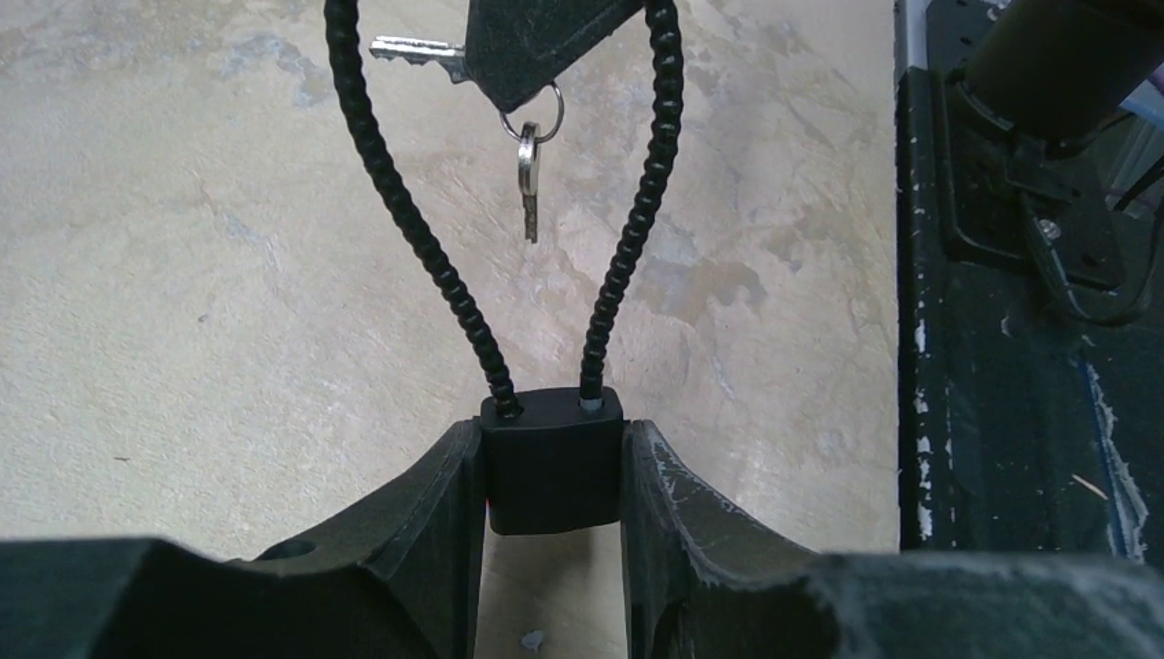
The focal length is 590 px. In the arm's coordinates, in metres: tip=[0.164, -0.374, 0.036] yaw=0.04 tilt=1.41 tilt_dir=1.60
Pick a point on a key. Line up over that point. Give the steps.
Key: at (527, 147)
Going straight down, the gripper lands at: (560, 434)
Error right in the image ~ -0.011 m
Error up in the image ~ 0.038 m
Image right, in the arm's axes = (cos(yaw), sin(yaw)) = (cos(0.04), sin(0.04)) = (0.999, 0.040)
Image up, in the arm's axes = (-sin(yaw), cos(yaw)) = (-0.040, 0.999)
Move = error right * image right + error up * image up = -0.011 * (0.999, 0.040) + 0.038 * (-0.040, 0.999) = (-0.013, 0.038) m
New position = tip + move = (0.164, -0.374) + (-0.013, 0.038) = (0.151, -0.336) m
Length of the move = sqrt((-0.013)**2 + 0.038**2) = 0.040 m
Lined up before moving (within 0.02 m)? 0.040 >= 0.02, so no
